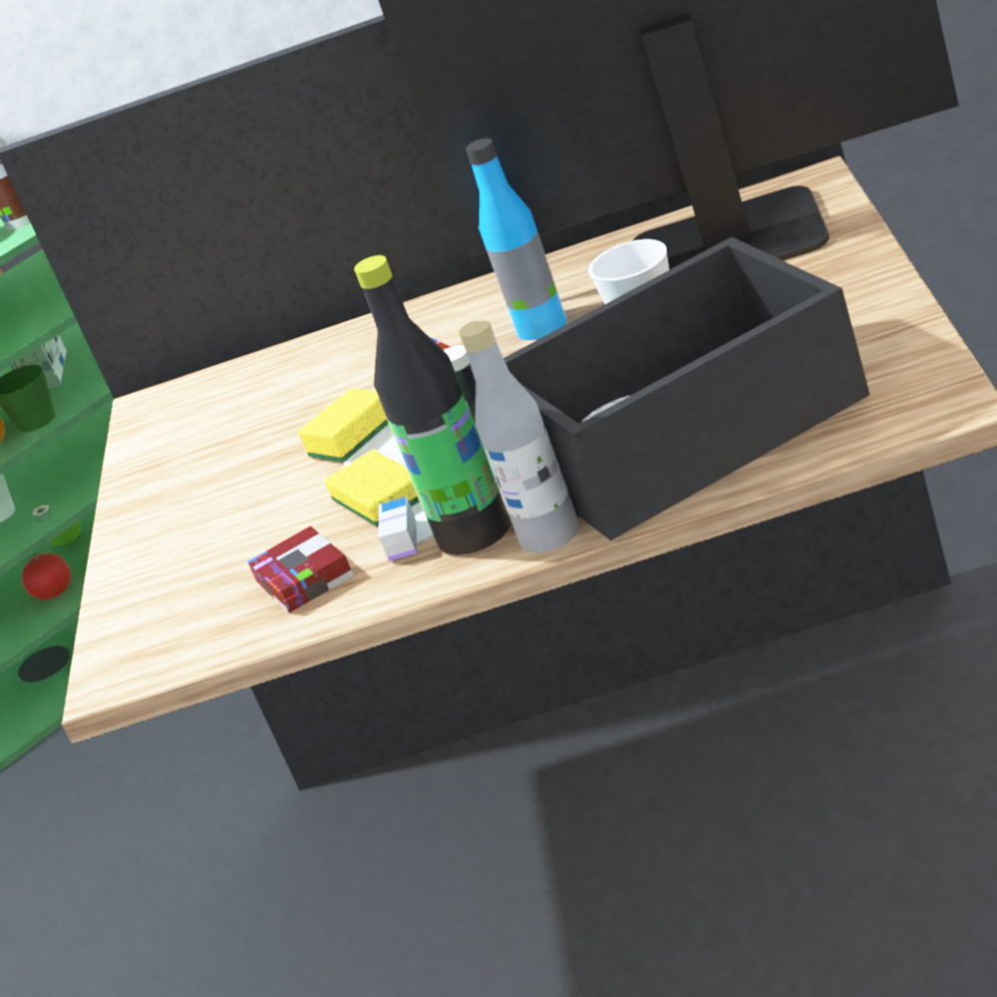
the box at column 300, row 568 distance from viewpoint:
2.03 m
front-most of the bottle at column 517, row 447, point column 763, row 575:
the bottle at column 517, row 447
depth reading for point column 775, row 544:
2.82 m
